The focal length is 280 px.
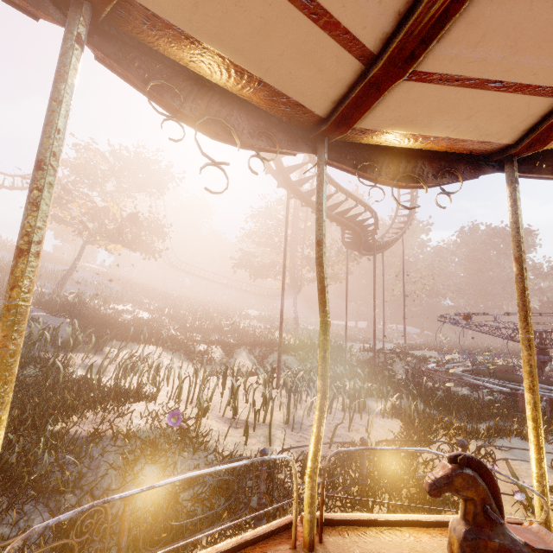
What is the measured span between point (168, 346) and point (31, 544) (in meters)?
14.0

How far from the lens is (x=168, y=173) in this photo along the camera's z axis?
27484mm

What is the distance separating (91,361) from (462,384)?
2163 cm

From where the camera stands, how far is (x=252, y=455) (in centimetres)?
626

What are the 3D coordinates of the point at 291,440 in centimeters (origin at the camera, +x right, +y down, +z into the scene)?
(39, 418, 706)

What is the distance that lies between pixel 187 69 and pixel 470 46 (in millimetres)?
1928

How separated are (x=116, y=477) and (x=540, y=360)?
795 inches

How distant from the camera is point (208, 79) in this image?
87.7 inches

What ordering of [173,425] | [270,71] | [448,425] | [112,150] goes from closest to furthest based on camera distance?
[270,71] → [173,425] → [448,425] → [112,150]

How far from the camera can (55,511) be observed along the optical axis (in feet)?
14.1

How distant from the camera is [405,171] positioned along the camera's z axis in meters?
2.89

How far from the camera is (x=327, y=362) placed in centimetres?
227

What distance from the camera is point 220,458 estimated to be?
6023 mm

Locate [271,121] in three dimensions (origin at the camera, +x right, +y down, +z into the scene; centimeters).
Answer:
(-4, -145, 258)

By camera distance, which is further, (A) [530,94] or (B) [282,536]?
(B) [282,536]

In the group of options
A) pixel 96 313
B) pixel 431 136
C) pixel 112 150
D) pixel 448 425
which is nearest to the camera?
pixel 431 136

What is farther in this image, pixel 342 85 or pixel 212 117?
pixel 212 117

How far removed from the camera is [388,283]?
68.1m

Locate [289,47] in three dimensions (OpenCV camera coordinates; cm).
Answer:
(9, -146, 176)

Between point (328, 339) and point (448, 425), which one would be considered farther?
point (448, 425)

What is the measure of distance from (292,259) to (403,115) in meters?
28.7

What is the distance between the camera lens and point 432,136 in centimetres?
253

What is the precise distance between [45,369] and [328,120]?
11256 mm
